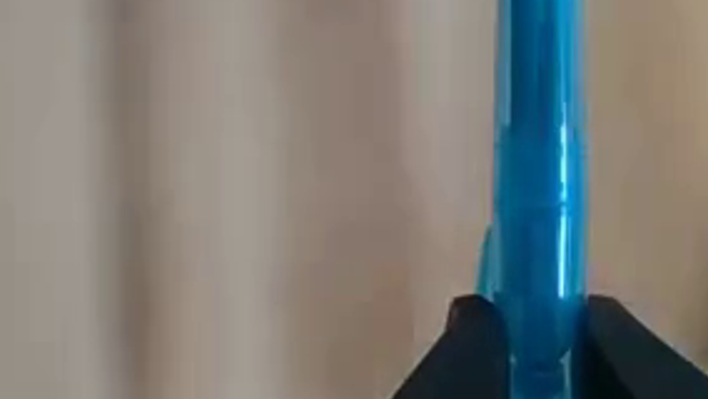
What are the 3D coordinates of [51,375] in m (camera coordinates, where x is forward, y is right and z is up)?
(0.231, -0.080, -0.047)

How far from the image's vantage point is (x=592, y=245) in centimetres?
21.5

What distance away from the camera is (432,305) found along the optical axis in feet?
0.720

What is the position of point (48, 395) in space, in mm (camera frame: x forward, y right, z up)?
(230, -80, -53)

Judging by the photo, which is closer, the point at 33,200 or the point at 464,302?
the point at 464,302

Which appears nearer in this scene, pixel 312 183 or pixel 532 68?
pixel 532 68

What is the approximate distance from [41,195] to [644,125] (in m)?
0.166

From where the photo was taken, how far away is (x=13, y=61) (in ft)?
0.778

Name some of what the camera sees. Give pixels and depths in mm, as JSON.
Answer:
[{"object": "blue marker", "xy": [537, 118], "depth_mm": 97}]

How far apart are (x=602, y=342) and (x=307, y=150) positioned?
14.8cm

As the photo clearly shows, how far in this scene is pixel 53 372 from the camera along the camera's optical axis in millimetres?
231

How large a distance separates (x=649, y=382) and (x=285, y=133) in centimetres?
16.3

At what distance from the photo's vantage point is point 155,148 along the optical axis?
0.758 feet

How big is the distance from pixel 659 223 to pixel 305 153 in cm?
9.9

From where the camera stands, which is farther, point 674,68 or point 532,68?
point 674,68

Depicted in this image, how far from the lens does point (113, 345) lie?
229 millimetres

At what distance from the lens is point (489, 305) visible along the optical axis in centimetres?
10.1

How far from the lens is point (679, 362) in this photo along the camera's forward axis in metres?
0.080
